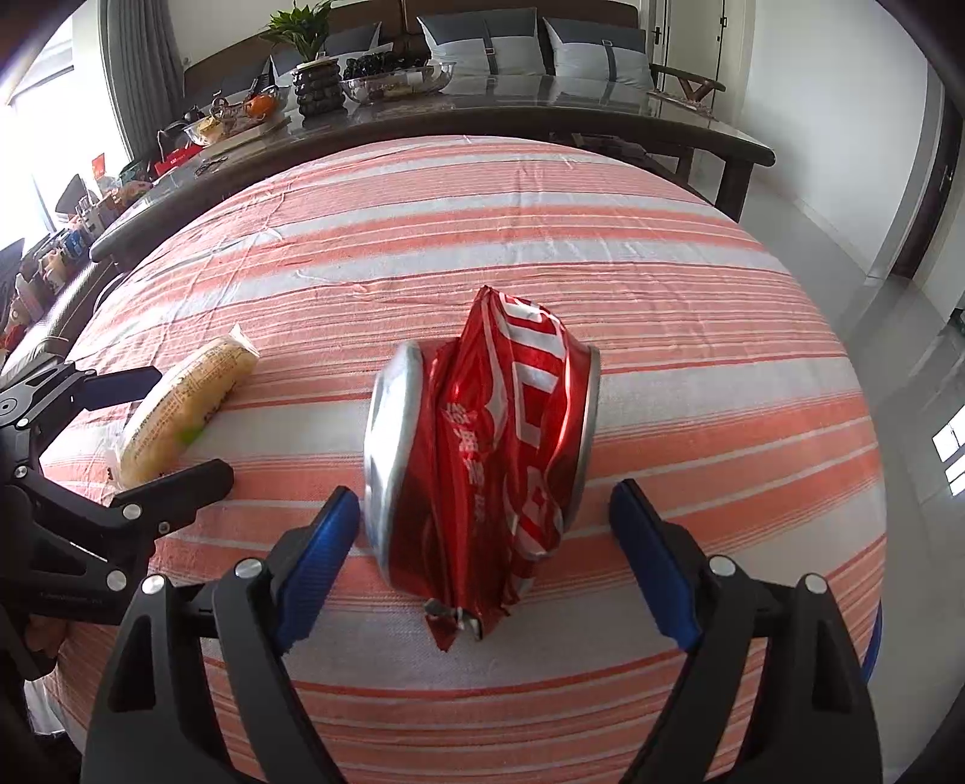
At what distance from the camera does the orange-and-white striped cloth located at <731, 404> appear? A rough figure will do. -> 14 cm
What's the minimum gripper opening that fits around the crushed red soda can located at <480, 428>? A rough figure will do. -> 5 cm
